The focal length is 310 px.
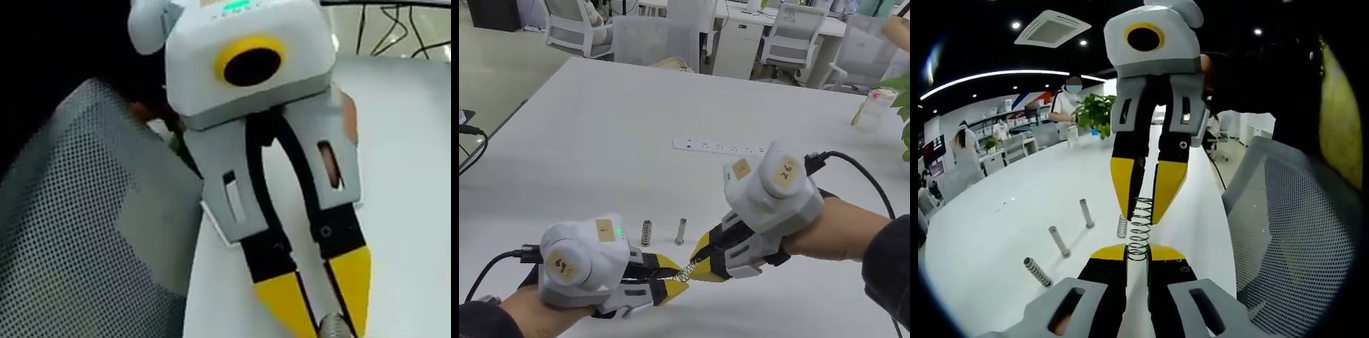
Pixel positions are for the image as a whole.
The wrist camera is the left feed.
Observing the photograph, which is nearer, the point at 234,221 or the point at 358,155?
the point at 234,221

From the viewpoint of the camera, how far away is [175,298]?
0.28m

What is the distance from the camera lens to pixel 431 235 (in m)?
0.23

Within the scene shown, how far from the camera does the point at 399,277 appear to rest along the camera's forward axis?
8.34 inches

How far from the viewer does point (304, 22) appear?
10.0 centimetres

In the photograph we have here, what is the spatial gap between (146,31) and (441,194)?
0.29m

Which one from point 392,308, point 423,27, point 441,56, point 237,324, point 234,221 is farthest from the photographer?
point 423,27

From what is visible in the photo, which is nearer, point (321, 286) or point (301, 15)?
point (301, 15)

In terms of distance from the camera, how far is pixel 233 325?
0.751 feet

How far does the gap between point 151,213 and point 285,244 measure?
17.8 centimetres

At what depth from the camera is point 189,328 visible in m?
0.24

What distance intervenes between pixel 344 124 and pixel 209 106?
6.8cm

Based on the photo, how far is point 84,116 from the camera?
24.3 centimetres

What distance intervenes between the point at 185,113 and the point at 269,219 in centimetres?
6.4

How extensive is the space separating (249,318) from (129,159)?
174 mm

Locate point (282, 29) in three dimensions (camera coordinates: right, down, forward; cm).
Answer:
(1.7, -5.0, 10.0)

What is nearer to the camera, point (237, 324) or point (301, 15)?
point (301, 15)

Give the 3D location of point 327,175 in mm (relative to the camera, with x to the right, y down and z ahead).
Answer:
(49, 3, 142)

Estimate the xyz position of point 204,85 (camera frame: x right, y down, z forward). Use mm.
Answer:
(-10, -33, 121)

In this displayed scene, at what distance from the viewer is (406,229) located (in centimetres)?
23.9

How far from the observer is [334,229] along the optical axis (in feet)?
0.44

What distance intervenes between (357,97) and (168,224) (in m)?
0.29

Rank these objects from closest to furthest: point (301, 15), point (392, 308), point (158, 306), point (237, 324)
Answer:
point (301, 15) < point (392, 308) < point (237, 324) < point (158, 306)
